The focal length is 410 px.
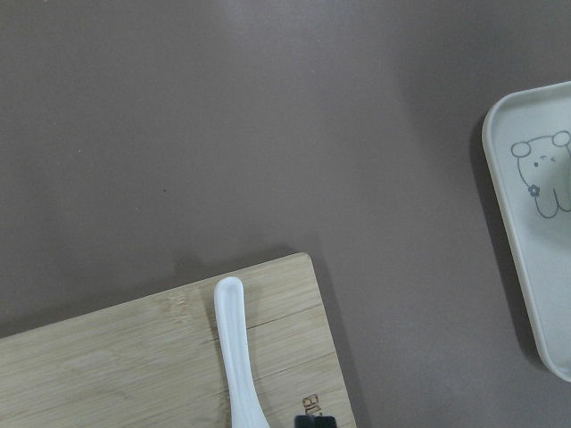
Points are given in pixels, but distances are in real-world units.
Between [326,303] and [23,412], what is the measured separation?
18.1 cm

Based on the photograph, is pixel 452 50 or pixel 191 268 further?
pixel 452 50

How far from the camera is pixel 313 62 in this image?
286 mm

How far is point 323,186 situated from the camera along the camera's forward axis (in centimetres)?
28.1

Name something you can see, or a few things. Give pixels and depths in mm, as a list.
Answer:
- white spoon (233, 358): 234 mm

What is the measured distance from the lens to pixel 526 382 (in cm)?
30.7

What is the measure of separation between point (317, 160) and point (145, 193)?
0.113 meters

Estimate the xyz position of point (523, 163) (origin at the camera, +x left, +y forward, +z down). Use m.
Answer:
(-0.181, 0.316, -0.040)

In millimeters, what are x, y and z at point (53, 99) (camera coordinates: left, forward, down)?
(138, 245, -69)

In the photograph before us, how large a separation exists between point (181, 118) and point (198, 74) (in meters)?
0.031

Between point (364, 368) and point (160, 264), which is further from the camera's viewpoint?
point (364, 368)

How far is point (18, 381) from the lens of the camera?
217 millimetres

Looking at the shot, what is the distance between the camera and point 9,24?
24.2cm

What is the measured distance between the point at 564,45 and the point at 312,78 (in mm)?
222

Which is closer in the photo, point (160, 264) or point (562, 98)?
point (160, 264)

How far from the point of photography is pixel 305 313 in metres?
0.256

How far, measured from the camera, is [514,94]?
12.13 inches

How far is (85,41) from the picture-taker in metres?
0.252
